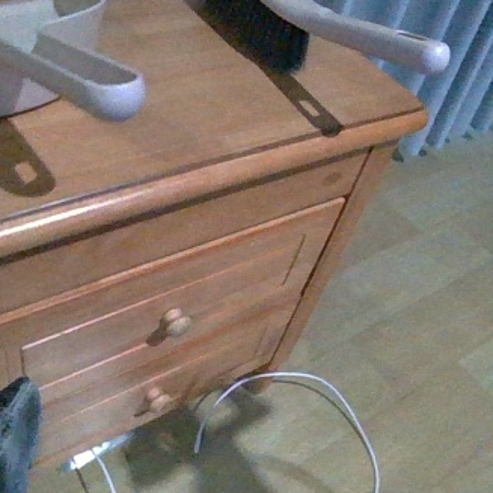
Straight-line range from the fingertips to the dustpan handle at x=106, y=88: 210 millimetres.
